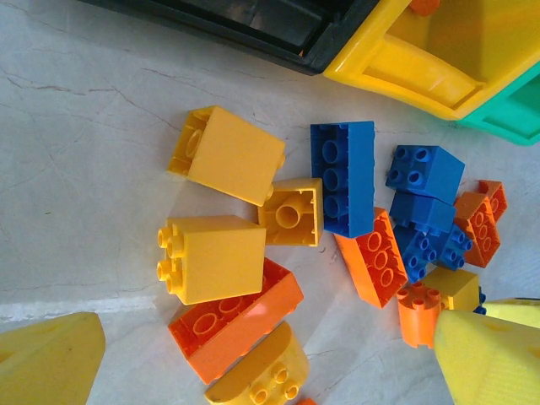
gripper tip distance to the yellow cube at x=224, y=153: 7.3 centimetres.
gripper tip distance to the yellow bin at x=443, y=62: 17.0 centimetres.
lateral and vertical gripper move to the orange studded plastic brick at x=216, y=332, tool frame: Left by 2.4 centimetres, then down by 5.3 centimetres.
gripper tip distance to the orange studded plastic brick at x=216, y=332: 7.4 centimetres.
